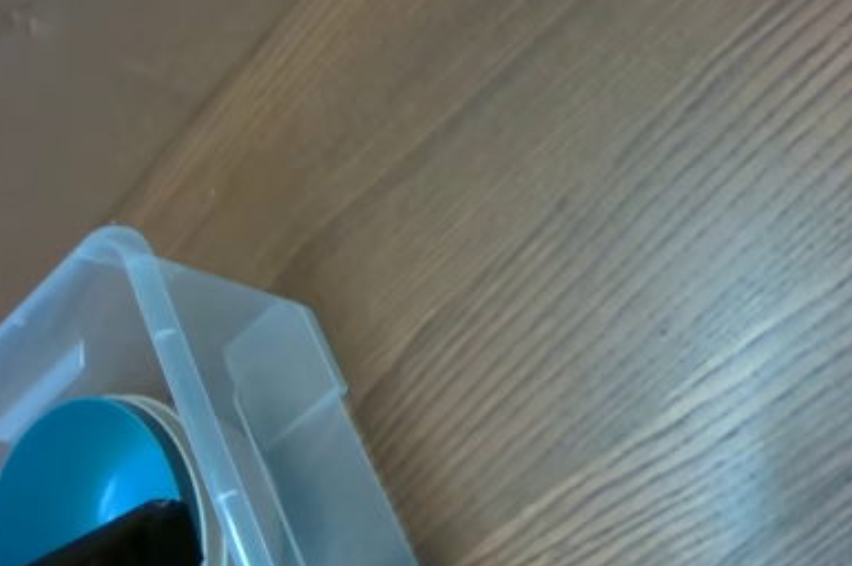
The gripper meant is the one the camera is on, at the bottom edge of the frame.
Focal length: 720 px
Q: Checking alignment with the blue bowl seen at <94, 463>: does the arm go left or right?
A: Pretty sure it's left.
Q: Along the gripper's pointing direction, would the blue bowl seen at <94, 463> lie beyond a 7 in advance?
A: yes
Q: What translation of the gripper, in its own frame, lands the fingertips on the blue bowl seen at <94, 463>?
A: Move the gripper 10.4 in left, 8.3 in down and 10.8 in forward.
